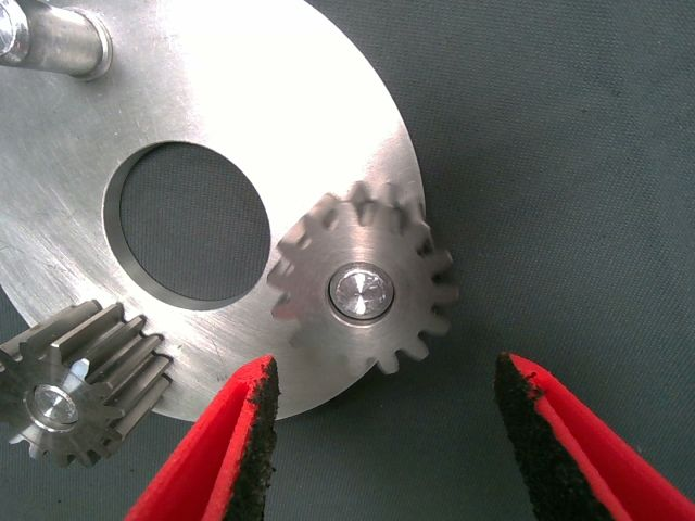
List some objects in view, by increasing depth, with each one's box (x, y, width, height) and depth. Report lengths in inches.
1. metal spur gear: [268, 183, 190, 191]; 3.7 in
2. round metal plate: [0, 0, 422, 420]; 4.1 in
3. metal spur gear: [0, 301, 170, 166]; 4.3 in

